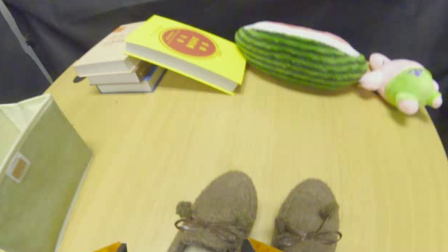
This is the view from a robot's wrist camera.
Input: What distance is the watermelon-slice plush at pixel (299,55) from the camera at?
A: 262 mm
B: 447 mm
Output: B
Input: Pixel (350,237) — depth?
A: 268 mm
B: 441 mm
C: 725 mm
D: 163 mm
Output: A
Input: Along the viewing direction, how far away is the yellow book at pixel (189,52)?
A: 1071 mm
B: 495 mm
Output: B
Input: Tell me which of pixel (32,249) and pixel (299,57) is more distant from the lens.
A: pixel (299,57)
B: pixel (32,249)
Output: A
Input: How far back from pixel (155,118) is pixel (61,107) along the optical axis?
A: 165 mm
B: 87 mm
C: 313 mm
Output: B
